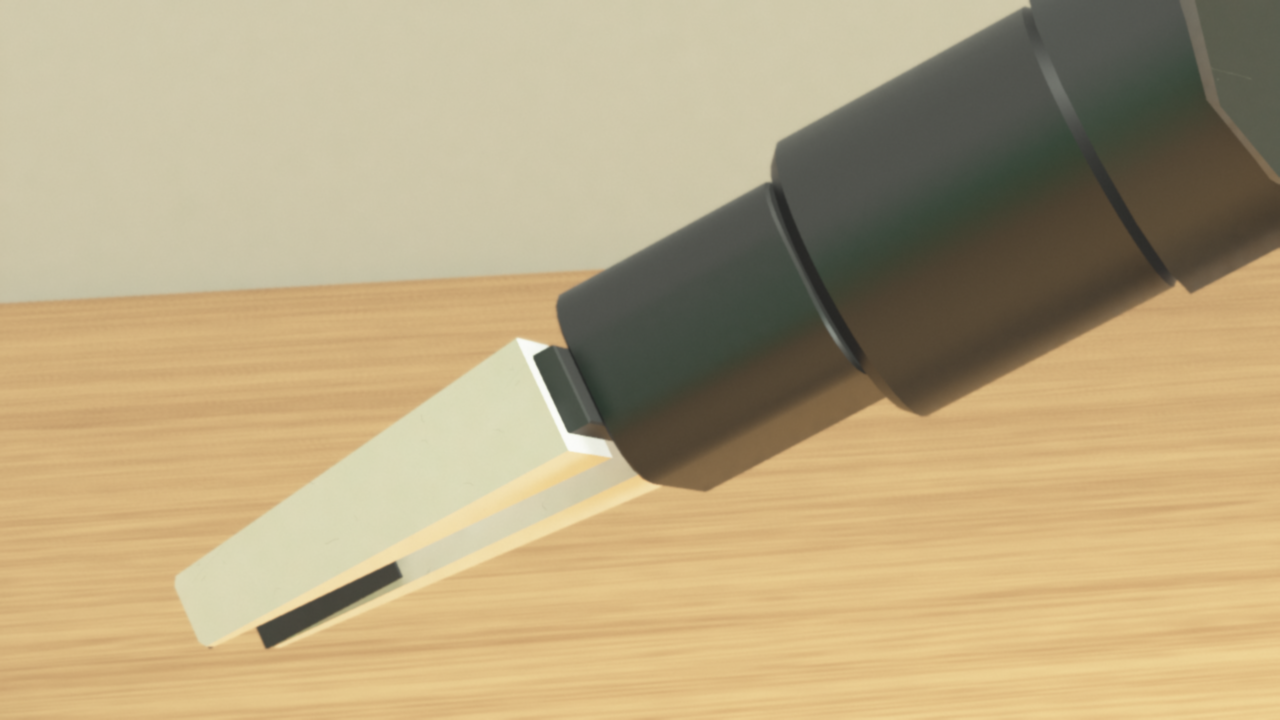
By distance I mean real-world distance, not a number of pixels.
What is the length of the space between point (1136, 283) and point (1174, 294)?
298.2cm

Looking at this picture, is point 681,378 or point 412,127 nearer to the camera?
point 681,378

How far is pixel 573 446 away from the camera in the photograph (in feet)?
2.792

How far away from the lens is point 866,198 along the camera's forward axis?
0.844m

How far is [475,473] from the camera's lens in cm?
85.9

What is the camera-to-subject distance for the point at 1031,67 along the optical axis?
0.838m

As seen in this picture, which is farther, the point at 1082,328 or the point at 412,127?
the point at 412,127

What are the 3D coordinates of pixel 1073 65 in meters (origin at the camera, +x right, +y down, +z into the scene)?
(0.092, -0.062, 0.830)

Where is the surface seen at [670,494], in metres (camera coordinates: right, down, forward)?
(0.021, 0.091, 2.666)

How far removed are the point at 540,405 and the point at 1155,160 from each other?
5.58 inches

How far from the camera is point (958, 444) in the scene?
112.24 inches

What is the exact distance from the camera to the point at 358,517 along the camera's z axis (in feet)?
2.869

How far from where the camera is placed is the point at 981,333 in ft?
2.783

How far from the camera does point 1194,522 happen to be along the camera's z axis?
247.4 cm

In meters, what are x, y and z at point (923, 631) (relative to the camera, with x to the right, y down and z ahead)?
(0.155, 0.148, 2.149)

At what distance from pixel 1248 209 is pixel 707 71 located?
3.444 m

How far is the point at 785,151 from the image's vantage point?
864 mm

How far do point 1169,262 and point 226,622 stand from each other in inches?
9.01

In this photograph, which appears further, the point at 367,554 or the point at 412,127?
the point at 412,127

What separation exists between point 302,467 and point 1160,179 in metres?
2.064

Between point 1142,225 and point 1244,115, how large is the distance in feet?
0.141
